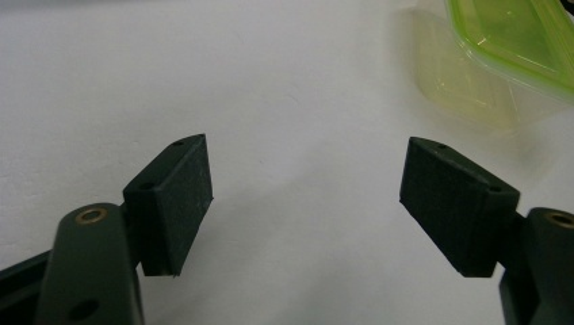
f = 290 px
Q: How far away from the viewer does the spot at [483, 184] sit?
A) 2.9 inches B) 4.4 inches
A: A
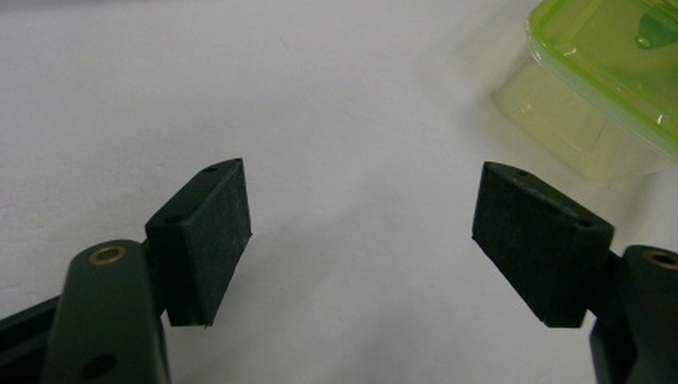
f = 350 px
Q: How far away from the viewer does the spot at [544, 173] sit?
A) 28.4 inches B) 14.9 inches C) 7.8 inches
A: C
